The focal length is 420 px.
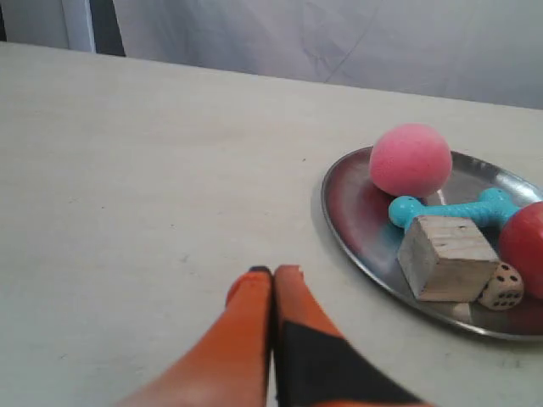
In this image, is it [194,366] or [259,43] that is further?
[259,43]

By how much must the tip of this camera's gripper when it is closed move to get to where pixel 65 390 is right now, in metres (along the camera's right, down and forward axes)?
(-0.122, 0.090, 0.129)

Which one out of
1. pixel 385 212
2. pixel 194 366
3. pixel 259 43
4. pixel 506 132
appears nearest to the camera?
pixel 194 366

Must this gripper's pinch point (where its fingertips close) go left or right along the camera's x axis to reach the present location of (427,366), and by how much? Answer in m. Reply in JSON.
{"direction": "right", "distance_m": 0.107}

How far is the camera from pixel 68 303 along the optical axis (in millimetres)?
295

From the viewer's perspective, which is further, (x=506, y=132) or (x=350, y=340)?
(x=506, y=132)

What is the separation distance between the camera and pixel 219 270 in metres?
0.335

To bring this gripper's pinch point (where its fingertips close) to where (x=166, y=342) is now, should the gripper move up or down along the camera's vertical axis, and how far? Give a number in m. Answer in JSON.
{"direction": "down", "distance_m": 0.074}

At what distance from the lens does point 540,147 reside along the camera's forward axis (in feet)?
1.944

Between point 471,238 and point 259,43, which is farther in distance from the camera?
point 259,43

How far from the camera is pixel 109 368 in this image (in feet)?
0.861

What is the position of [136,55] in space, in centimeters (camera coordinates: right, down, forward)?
(-26.9, -26.0, 84.4)

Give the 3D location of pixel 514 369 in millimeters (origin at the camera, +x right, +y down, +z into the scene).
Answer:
(173, 130, 298)

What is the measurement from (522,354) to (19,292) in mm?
362

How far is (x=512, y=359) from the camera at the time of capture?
30.3cm

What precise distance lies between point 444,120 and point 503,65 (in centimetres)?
27.8

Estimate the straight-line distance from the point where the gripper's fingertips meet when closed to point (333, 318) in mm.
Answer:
210

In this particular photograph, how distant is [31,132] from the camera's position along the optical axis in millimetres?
458

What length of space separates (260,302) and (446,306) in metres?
0.285

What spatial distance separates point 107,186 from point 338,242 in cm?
22.4

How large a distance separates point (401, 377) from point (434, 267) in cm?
8.3

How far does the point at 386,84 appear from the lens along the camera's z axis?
32.79 inches

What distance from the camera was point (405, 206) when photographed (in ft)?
1.306

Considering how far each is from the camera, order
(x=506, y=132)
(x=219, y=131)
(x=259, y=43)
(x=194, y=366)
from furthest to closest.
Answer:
(x=259, y=43)
(x=506, y=132)
(x=219, y=131)
(x=194, y=366)

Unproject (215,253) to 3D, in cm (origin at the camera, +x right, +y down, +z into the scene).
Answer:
(-4.5, 5.7, 34.9)

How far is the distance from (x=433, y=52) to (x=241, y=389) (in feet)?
2.741

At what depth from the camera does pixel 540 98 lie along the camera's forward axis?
2.701ft
